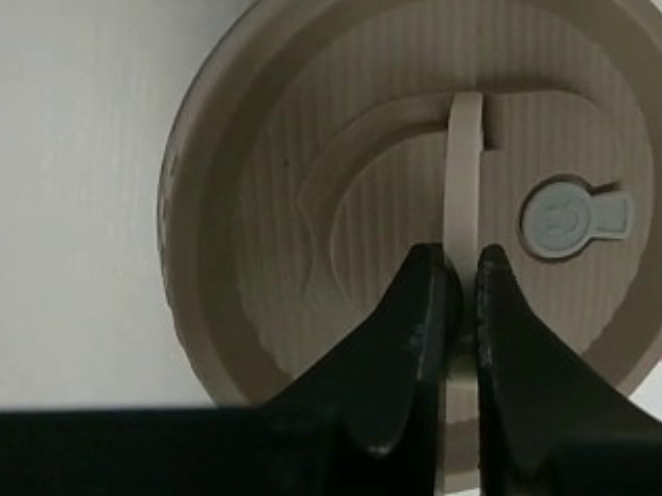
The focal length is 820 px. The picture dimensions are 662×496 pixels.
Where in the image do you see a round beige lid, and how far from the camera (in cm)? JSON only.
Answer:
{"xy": [430, 172], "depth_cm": 15.4}

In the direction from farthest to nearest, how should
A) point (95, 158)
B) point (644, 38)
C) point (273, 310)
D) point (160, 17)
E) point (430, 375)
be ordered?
point (95, 158) > point (160, 17) > point (273, 310) > point (644, 38) > point (430, 375)

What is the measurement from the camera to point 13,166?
1.066ft

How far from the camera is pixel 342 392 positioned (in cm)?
8.2

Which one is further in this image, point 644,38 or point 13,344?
point 13,344

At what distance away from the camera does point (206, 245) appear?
166mm

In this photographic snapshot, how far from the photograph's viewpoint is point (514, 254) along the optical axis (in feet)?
0.53

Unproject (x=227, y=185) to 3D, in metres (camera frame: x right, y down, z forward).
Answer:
(-0.020, -0.013, 0.164)

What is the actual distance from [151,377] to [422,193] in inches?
9.13

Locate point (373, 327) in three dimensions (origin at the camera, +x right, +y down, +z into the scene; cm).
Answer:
(0.5, 0.9, 10.2)

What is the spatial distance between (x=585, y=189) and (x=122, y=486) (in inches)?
5.30

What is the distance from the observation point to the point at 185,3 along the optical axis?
29.7cm

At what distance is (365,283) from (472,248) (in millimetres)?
34

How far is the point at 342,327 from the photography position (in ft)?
0.57

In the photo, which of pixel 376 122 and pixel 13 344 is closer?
pixel 376 122

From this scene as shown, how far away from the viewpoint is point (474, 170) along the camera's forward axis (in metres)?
0.14

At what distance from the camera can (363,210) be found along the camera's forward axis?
16.1cm

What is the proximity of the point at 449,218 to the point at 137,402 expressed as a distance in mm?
255
